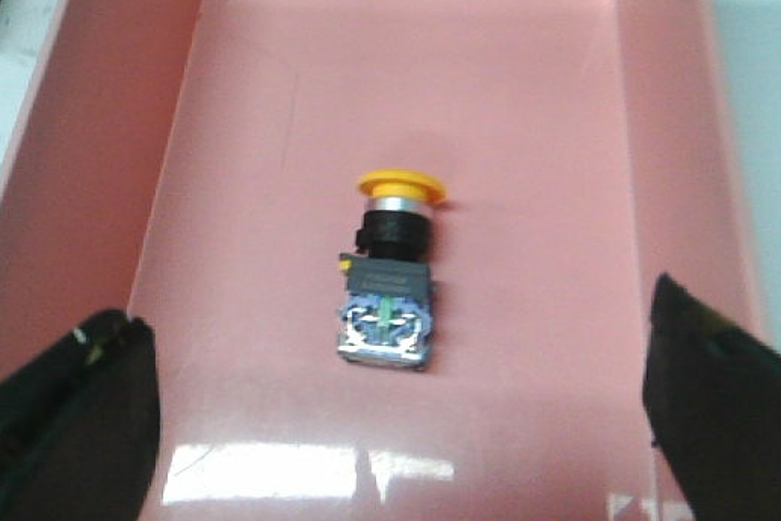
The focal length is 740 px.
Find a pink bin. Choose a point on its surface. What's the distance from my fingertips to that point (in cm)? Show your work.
Where the fingertips would meet: at (399, 358), depth ≈ 11.7 cm
Pink bin: at (305, 5), depth ≈ 39.4 cm
Ahead = object depth − fingertip depth = 39.4 − 11.7 = 27.7 cm
Right of the fingertips ≈ -4.2 cm
Down from the fingertips ≈ -11.1 cm
Total distance = √(ahead² + right² + down²) = √(27.7² + (-4.2)² + (-11.1)²) = 30.1 cm
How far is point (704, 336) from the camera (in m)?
0.096
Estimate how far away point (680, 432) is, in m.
0.103
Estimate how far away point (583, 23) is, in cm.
37.7
